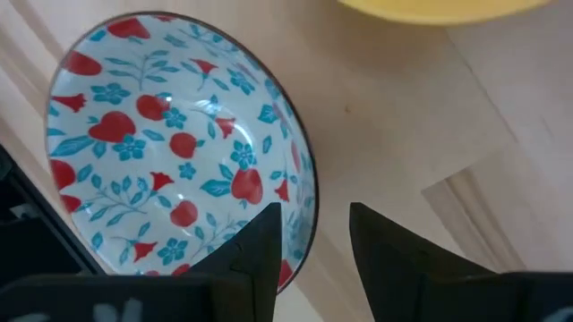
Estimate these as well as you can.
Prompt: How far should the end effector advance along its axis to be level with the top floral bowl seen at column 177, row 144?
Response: 5.3 centimeters

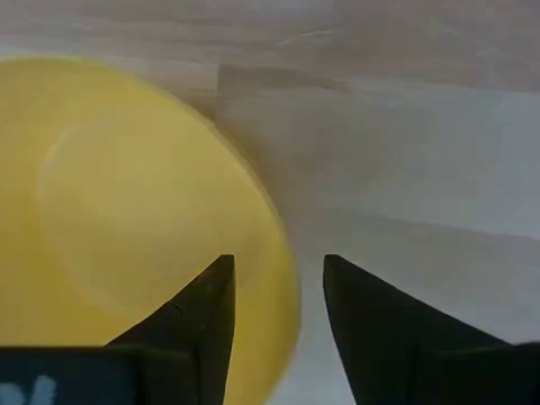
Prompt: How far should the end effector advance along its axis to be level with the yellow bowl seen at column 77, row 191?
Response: 3.6 centimeters

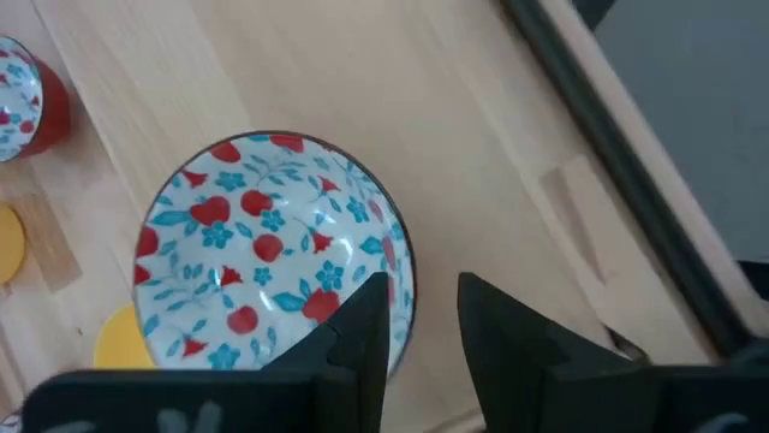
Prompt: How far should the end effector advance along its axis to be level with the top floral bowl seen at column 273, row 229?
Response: 7.2 centimeters

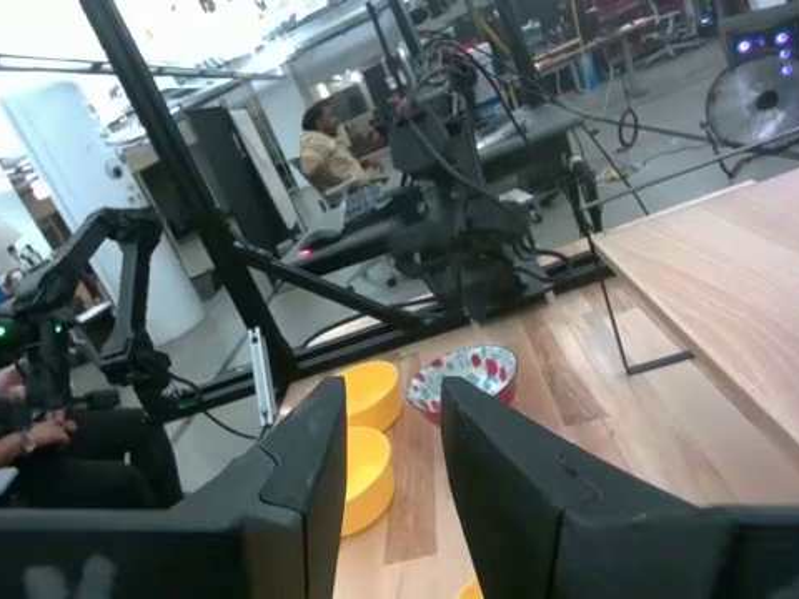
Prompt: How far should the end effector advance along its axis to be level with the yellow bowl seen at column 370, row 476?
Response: 31.2 centimeters

